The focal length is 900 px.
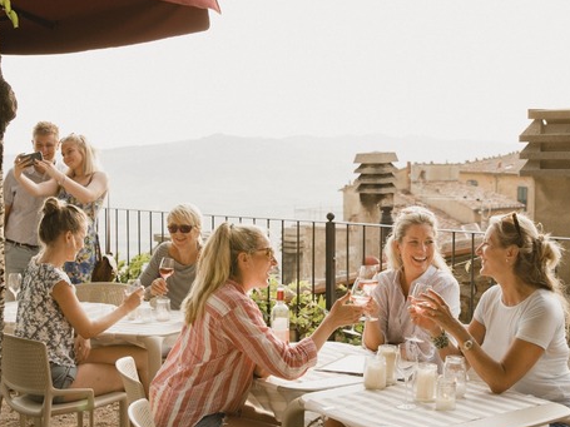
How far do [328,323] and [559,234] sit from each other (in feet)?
20.8

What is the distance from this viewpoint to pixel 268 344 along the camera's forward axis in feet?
10.5

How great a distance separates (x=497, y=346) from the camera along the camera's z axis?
349 centimetres

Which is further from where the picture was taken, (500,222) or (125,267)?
(125,267)

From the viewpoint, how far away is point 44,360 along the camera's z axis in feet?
12.6

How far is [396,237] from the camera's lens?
410cm

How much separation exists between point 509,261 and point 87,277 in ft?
11.2

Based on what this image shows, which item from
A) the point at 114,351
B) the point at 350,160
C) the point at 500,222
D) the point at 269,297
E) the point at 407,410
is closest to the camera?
the point at 407,410

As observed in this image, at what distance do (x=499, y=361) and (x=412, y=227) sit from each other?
85cm

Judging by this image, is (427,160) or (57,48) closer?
(57,48)

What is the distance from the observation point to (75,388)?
4.13 metres

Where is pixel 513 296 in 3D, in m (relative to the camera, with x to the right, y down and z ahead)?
(0.86, 0.31, 3.45)

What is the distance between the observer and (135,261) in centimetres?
801

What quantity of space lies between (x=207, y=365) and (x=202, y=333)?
12cm

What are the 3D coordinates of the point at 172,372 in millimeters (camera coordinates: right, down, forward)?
(-420, 594, 3344)

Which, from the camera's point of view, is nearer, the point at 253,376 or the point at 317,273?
the point at 253,376

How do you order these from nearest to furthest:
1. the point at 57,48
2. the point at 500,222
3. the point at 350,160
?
the point at 500,222
the point at 57,48
the point at 350,160

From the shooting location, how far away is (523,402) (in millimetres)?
3076

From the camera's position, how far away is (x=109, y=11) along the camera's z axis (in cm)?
515

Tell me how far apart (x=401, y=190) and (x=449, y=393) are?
30.1 m

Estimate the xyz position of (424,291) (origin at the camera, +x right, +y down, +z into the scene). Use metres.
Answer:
(0.52, 0.29, 3.45)

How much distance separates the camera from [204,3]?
15.2 feet

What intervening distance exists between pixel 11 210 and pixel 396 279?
10.6 feet
